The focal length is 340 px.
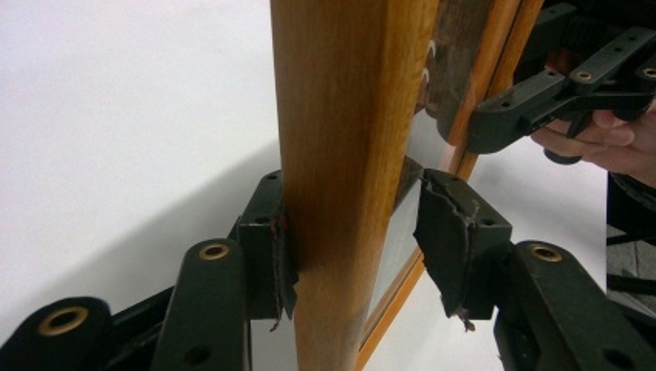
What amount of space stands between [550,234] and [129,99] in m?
0.340

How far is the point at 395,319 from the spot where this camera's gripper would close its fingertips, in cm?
10.4

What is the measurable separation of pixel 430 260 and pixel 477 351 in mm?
142

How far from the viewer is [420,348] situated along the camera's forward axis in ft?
0.593

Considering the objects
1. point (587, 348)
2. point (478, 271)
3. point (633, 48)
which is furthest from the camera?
point (633, 48)

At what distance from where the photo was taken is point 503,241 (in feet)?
0.229

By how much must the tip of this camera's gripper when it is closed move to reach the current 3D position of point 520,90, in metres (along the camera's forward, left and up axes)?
(0.031, -0.074, 0.049)

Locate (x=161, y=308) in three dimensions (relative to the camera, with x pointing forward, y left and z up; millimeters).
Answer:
(65, 33, -24)

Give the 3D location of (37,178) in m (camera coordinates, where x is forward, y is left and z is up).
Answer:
(0.179, 0.156, 0.004)

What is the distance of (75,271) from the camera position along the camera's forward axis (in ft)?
0.510

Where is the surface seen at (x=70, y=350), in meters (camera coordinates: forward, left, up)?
(0.049, 0.038, -0.024)

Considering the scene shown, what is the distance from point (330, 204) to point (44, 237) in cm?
16.9

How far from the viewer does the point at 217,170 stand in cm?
21.7

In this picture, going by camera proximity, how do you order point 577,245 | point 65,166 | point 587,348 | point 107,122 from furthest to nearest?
point 577,245
point 107,122
point 65,166
point 587,348

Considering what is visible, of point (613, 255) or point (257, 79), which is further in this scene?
point (613, 255)

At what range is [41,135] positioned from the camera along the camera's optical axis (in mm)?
196

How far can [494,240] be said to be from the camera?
69 millimetres

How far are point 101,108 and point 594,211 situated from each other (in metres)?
0.421

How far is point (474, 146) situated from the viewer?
0.486 ft

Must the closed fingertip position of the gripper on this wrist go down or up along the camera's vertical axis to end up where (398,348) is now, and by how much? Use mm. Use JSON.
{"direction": "down", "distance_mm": 79}

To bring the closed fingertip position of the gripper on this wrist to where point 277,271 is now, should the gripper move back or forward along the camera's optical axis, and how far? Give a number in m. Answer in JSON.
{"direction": "back", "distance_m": 0.038}

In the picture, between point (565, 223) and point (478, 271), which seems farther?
point (565, 223)

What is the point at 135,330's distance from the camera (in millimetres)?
61

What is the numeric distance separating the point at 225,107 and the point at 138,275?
14.1cm

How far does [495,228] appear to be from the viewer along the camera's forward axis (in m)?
0.068

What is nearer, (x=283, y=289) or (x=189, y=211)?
(x=283, y=289)

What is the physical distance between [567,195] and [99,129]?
39.1 centimetres
